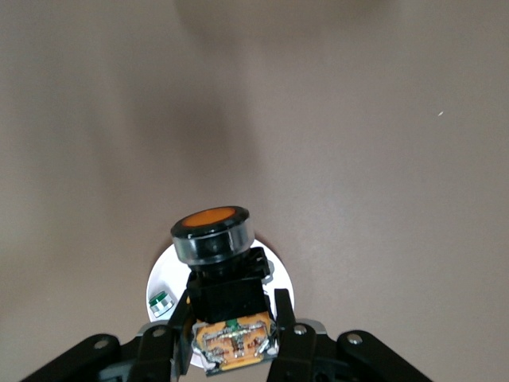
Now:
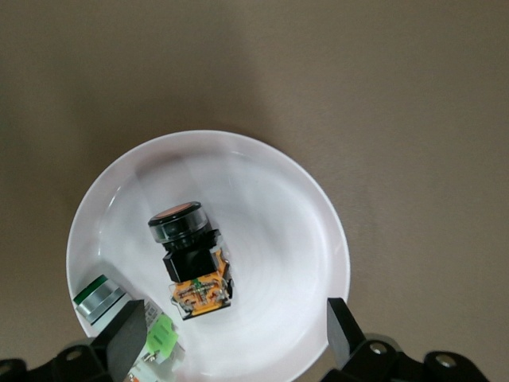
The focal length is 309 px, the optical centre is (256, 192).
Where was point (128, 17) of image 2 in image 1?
[202, 162]
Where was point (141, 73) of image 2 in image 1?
[204, 191]
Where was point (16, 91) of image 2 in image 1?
[135, 186]
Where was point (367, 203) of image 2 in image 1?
[309, 278]
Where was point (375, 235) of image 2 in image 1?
[311, 295]
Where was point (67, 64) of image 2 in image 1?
[165, 179]
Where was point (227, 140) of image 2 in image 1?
hidden
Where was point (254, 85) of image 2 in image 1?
[261, 208]
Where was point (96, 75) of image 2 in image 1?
[179, 187]
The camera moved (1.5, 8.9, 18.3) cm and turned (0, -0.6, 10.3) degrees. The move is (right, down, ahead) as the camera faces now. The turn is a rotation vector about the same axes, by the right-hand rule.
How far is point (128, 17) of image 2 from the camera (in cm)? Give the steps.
In image 1: (202, 162)
Lens distortion: small
Corrected for the turn = (202, 162) rotated by (0, 0.6, -10.3) degrees = (201, 172)
Shift in y = 172 - 17 = 155 px
Pixels from centre = 172 - 192 = -20 px
Depth = (focal length × move down - pixels from centre × move ahead) / shift = (309 × 8.9 - (-20) × 18.3) / 155 = (2750.1 - (-366)) / 155 = 3116.1 / 155 = 20.1 cm
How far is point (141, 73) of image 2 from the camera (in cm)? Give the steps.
In image 1: (204, 191)
Lens distortion: small
Corrected for the turn = (204, 191) rotated by (0, 0.6, -10.3) degrees = (208, 200)
Shift in y = 200 - 73 = 127 px
Pixels from centre = 200 - 192 = 8 px
Depth = (focal length × move down - pixels from centre × move ahead) / shift = (309 × 8.9 - 8 × 18.3) / 127 = (2750.1 - 146.4) / 127 = 2603.7 / 127 = 20.5 cm
